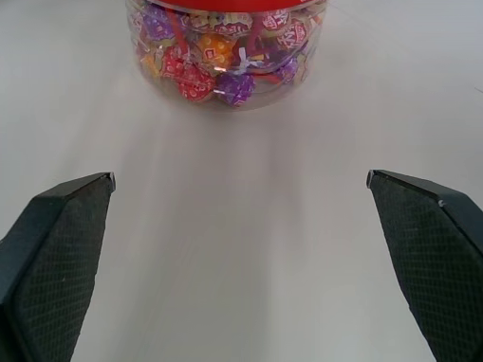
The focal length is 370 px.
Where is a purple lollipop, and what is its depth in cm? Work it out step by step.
Location: (234, 88)
Opposite edges: (217, 90), (253, 90)
Span in pixels = 253 − 217 = 36 px
Physical span ≈ 2.1 cm
Distance from the camera = focal length × physical span / span in pixels = 370 × 2.1 / 36 = 21.6 cm
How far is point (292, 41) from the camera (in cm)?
20.4
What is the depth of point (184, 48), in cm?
20.1
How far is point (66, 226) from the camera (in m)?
0.071
